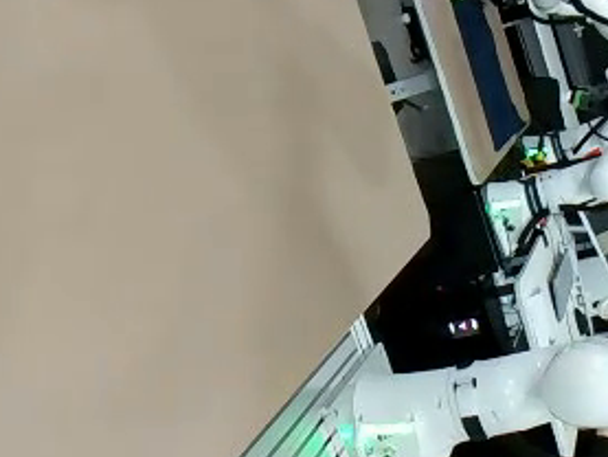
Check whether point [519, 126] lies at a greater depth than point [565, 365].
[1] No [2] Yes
2

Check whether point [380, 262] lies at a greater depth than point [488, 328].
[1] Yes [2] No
2

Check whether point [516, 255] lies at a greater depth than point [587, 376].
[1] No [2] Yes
2

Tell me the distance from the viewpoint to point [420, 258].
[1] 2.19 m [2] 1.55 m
1

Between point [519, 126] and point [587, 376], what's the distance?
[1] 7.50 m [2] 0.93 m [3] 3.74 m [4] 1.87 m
4

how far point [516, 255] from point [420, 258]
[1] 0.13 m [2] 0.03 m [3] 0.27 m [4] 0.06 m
3

